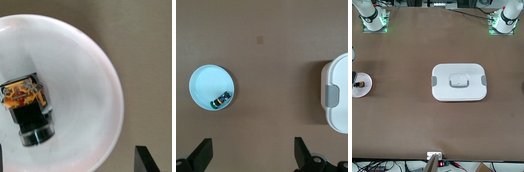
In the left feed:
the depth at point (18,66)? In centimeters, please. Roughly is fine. 23 cm.
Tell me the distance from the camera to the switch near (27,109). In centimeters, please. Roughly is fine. 21 cm.
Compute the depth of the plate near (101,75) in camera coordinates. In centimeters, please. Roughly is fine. 23 cm.
